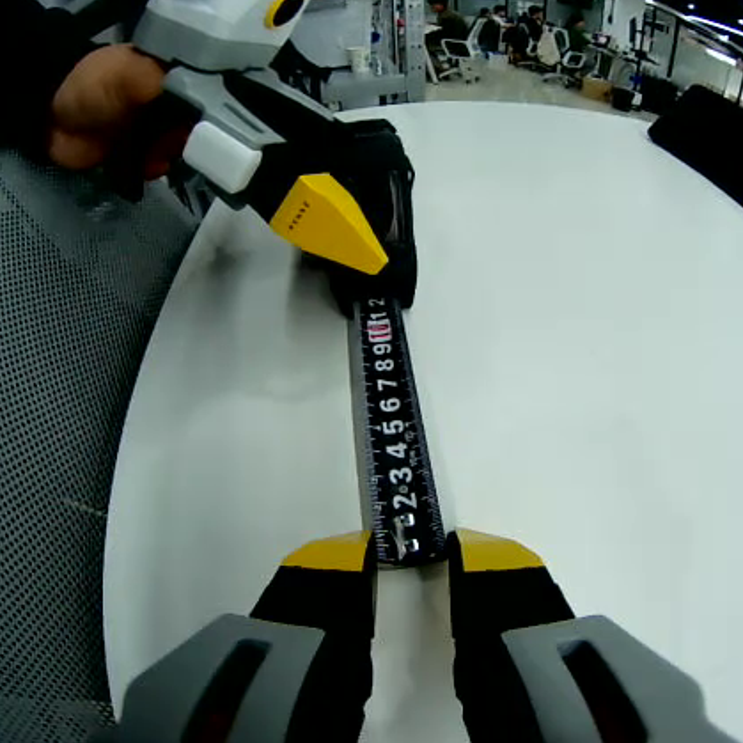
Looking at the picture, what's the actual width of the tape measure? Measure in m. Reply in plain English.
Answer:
Width-wise, the tape measure comes in at 0.024 m.
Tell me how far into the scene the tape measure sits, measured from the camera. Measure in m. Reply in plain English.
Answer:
The tape measure has a depth from the camera of 0.128 m.
